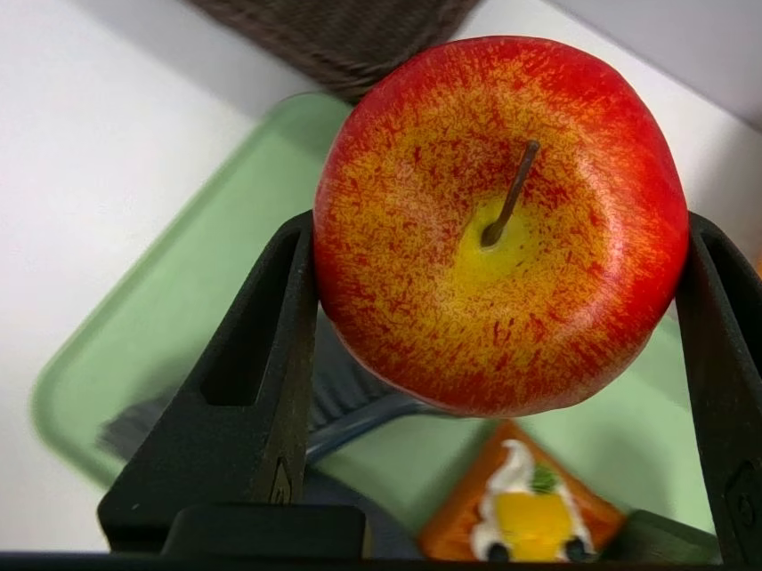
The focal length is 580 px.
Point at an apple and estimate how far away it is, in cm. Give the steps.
Pixel: (497, 327)
Edges: (500, 36), (500, 415)
Span in pixels = 415 - 36 = 379 px
Physical span ~ 6.9 cm
Depth = focal length * physical span / span in pixels = 580 * 6.9 / 379 = 10.6 cm
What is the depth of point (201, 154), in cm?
38.4
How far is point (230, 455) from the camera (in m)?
0.07
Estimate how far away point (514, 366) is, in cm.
9.9
